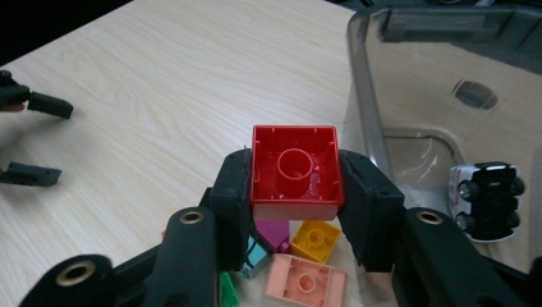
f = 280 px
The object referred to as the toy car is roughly 7 cm long.
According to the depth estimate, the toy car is 22 cm from the camera.
